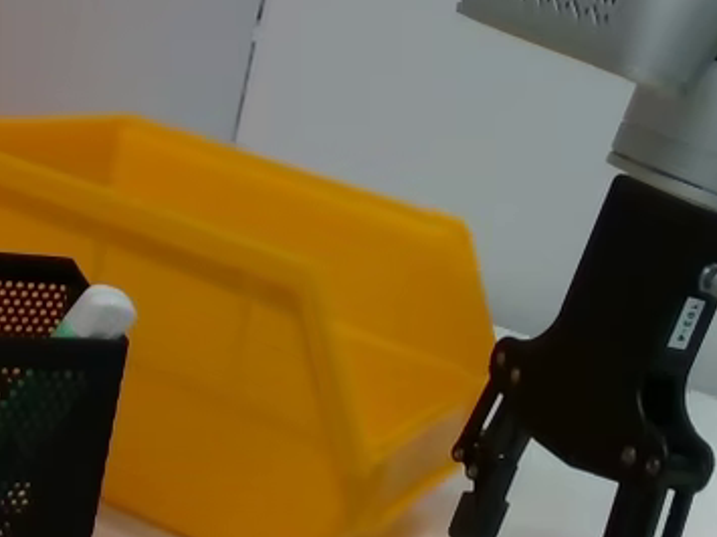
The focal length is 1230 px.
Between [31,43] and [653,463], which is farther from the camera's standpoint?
[31,43]

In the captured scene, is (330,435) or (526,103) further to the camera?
(526,103)

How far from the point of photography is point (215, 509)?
1.469 ft

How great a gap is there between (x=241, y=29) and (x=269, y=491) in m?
0.486

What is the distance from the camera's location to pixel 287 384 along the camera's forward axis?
0.419 metres

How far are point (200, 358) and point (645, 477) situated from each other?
0.160 m

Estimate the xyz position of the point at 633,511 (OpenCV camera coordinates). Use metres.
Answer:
(0.081, 0.072, 0.364)

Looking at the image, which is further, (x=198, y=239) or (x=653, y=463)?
(x=198, y=239)

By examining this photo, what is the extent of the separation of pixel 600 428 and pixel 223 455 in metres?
0.140

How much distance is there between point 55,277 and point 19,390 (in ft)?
0.236

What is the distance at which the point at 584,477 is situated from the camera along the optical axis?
605 mm

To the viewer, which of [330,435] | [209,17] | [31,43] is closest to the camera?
[330,435]

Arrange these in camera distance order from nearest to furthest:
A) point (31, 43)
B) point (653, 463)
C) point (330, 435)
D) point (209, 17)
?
1. point (653, 463)
2. point (330, 435)
3. point (31, 43)
4. point (209, 17)

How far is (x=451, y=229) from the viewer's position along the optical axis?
52.3 centimetres

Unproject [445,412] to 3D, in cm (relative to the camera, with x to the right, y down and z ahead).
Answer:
(3.4, 5.6, 47.7)

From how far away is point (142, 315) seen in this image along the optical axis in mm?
442

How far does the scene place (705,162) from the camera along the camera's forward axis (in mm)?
343

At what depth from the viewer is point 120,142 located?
0.587 meters

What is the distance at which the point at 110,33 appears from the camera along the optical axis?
27.32 inches

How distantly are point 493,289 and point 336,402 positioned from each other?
470 millimetres

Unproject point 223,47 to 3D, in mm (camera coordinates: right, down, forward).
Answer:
(-91, -150, 833)

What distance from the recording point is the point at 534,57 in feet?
2.719
